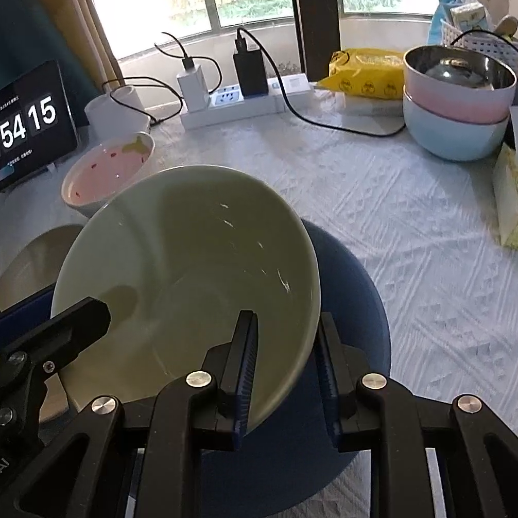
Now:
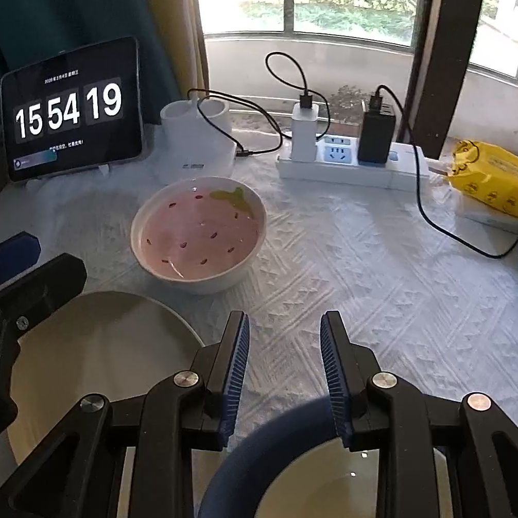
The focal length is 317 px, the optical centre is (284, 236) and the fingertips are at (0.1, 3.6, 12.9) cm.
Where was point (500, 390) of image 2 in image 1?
[406, 242]
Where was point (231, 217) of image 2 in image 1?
[138, 161]
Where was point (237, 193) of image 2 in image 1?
[138, 141]
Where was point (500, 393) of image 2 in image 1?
[406, 245]
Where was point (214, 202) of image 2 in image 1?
[125, 155]
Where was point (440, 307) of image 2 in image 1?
[326, 183]
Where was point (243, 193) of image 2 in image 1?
[142, 139]
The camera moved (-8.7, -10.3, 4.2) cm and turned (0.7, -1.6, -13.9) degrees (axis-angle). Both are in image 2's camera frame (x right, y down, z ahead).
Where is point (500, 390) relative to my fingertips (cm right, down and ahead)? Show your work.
Match in image 1: (406, 242)
Lens distortion: too large to triangulate
Depth: about 20.8 cm
Right of the camera: about 19.2 cm
Down from the camera: about 13.7 cm
From the fingertips = (right, down, depth) - fingertips = (19.2, 13.7, 20.8) - (0.1, 3.6, 12.9) = (19.1, 10.1, 7.9) cm
Is that point where the fingertips would close? no
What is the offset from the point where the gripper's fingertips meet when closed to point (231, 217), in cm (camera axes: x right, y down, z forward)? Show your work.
Match in image 1: (138, 161)
Lens distortion: too large to triangulate
Depth: about 31.0 cm
Right of the camera = (x - centre x) * depth / focal length = (231 - 284) * 31.0 / 317 = -5.2 cm
Down from the camera = (y - centre y) * depth / focal length = (217 - 236) * 31.0 / 317 = -1.9 cm
From the fingertips = (right, down, depth) - fingertips = (-5.2, -1.9, 31.0) - (0.1, 3.6, 12.9) = (-5.3, -5.5, 18.1) cm
Is that point where the fingertips would close? no
